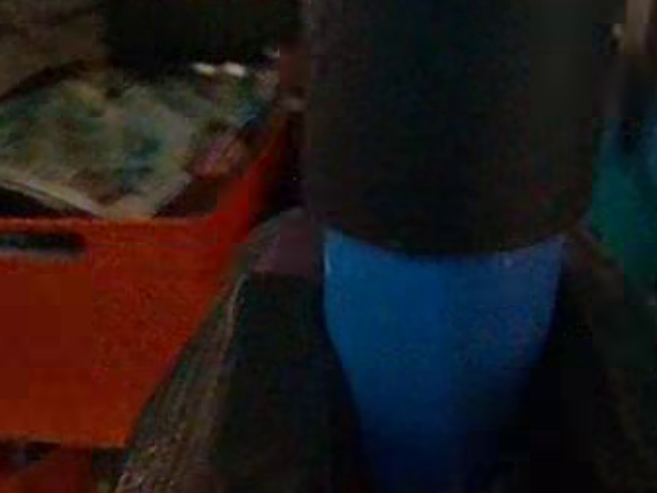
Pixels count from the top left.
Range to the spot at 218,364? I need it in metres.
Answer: 0.064 metres.
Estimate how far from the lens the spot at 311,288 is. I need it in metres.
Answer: 0.071 metres.
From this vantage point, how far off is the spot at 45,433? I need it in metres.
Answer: 0.625 metres.
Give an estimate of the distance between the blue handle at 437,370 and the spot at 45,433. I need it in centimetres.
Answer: 61.9 centimetres.
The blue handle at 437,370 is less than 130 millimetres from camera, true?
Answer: Yes.
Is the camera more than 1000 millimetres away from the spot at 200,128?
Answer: No.
